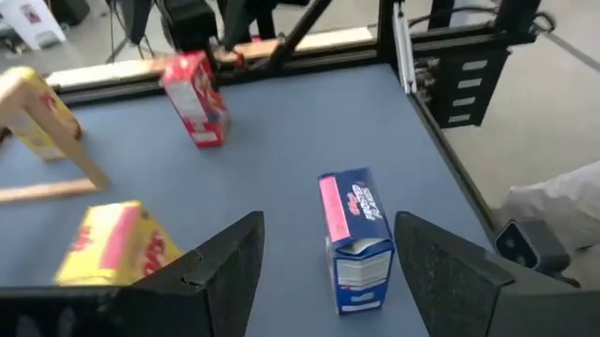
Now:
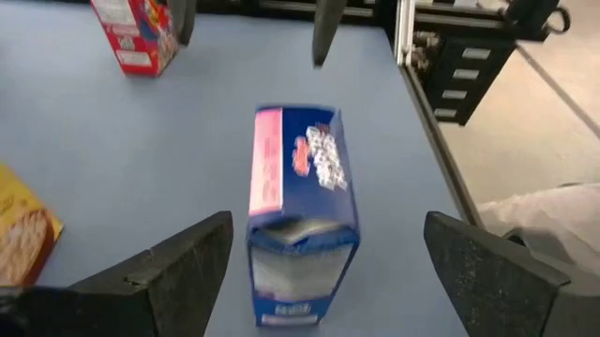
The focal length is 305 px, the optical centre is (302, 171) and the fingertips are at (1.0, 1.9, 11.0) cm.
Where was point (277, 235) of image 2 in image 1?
[349, 251]
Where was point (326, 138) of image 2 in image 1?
[364, 191]
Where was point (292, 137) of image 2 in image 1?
[344, 193]
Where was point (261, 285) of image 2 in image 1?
[342, 283]
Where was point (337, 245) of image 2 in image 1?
[382, 252]
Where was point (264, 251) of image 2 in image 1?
[344, 261]
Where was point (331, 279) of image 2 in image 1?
[383, 273]
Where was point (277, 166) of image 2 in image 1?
[340, 212]
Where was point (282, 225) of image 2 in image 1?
[351, 244]
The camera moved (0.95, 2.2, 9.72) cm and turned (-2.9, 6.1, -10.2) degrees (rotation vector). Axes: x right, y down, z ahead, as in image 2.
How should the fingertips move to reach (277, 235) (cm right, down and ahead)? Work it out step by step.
Same point in image 1: (349, 251)
Lens distortion: small
Corrected for the turn = (349, 251) rotated by (2.9, -6.1, 10.2) degrees = (303, 238)
Disparity in x = 303 - 277 = 26 px
Pixels from centre = 303 - 302 = 1 px
Depth = (focal length * move right - pixels from centre * move ahead) / disparity = (305 * 0.95 - 1 * 9.72) / 26 = (289.75 - 9.72) / 26 = 280.03 / 26 = 10.8 cm
Right of the camera = (x - centre x) * depth / focal length = (277 - 302) * 10.8 / 305 = -0.9 cm
Down from the camera = (y - centre y) * depth / focal length = (235 - 171) * 10.8 / 305 = 2.3 cm
Offset = (right, down, depth) - fingertips = (-0.9, 2.3, 10.8) - (1.0, 1.9, 11.0) = (-1.9, 0.4, -0.2) cm
Between the fingers? yes
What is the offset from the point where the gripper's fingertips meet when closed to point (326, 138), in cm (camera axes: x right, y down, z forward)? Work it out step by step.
Same point in image 1: (364, 191)
Lens distortion: small
Corrected for the turn = (364, 191) rotated by (2.9, -6.1, 10.2) degrees = (328, 183)
Disparity in y = 183 - 138 = 45 px
Pixels from centre = 183 - 171 = 12 px
Depth = (focal length * move down - pixels from centre * move ahead) / disparity = (305 * 2.2 - 12 * 9.72) / 45 = (671 - 116.64) / 45 = 554.36 / 45 = 12.3 cm
Right of the camera = (x - centre x) * depth / focal length = (326 - 302) * 12.3 / 305 = 1.0 cm
Down from the camera = (y - centre y) * depth / focal length = (138 - 171) * 12.3 / 305 = -1.3 cm
Offset = (right, down, depth) - fingertips = (1.0, -1.3, 12.3) - (1.0, 1.9, 11.0) = (0.0, -3.2, 1.3) cm
Between the fingers? no
